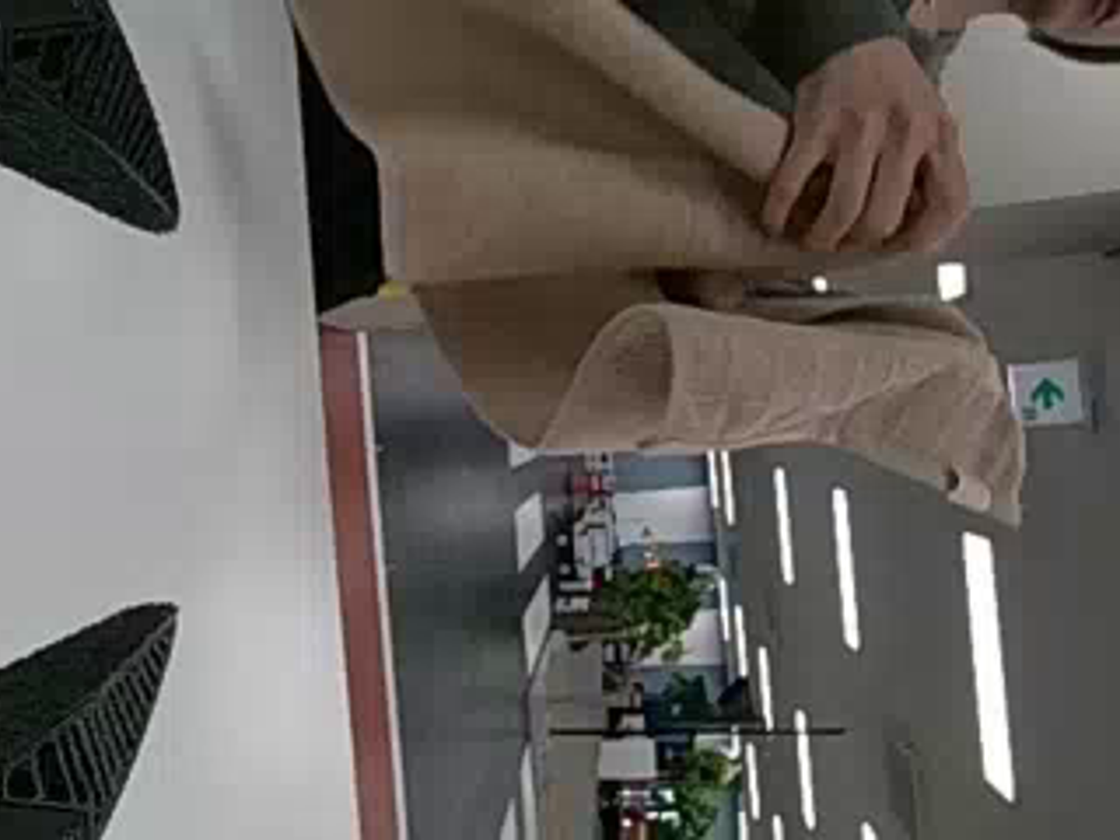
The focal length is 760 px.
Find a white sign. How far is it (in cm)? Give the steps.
Pixel: (1051, 404)
Edge pixels: (1045, 366), (1051, 425)
Size in the image = √((1051 - 1045)² + (425 - 366)²) = 59 px
Physical size ≈ 21.4 cm
Depth = focal length × physical size / size in the image = 760 × 21.4 / 59 = 275.7 cm
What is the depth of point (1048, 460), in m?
3.047
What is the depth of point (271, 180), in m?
0.554
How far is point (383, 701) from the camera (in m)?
3.021
